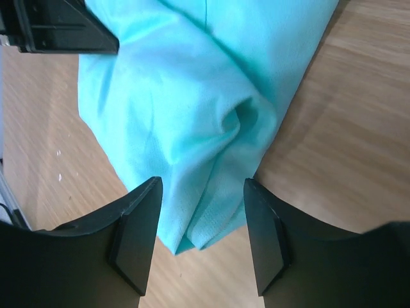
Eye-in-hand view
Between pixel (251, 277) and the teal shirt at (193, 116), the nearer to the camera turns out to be the teal shirt at (193, 116).
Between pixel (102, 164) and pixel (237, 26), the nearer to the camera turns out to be pixel (237, 26).
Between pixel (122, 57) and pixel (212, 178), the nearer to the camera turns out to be pixel (212, 178).
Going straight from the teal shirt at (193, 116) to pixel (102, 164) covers 0.223 metres.
